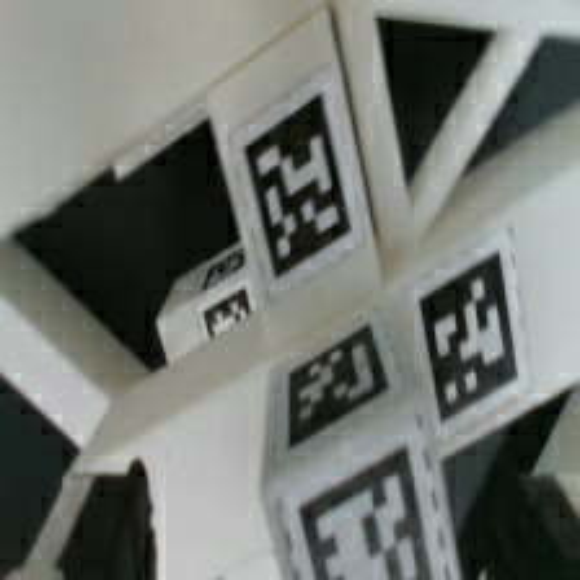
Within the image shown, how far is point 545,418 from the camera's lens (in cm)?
21.1

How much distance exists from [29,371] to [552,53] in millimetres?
236

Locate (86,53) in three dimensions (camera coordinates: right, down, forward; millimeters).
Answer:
(-50, -32, 100)

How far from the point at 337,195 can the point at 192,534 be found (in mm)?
71

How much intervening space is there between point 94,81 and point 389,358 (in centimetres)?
8.0

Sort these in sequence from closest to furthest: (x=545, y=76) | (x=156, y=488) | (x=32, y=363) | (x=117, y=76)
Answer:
(x=117, y=76), (x=156, y=488), (x=32, y=363), (x=545, y=76)

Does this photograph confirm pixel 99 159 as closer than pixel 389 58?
Yes

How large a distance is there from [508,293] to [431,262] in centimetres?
2.1

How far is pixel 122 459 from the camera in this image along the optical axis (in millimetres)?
121

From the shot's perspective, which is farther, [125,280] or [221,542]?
[125,280]

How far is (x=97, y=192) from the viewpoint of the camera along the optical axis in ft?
0.654

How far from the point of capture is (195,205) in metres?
0.201

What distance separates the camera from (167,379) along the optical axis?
137 mm

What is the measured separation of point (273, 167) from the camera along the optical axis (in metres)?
0.104

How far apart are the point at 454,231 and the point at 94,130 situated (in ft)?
0.311

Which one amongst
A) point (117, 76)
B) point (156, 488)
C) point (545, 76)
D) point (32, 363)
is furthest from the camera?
point (545, 76)

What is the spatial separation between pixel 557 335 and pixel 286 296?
0.237ft

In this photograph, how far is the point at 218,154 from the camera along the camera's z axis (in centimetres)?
19.7

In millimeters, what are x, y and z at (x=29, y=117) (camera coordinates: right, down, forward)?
(-67, -24, 103)

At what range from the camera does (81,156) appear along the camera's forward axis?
0.104 m

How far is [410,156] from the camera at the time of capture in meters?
0.193

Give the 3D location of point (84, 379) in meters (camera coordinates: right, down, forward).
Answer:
(-0.084, 0.021, 0.164)

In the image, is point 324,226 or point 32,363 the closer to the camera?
point 324,226
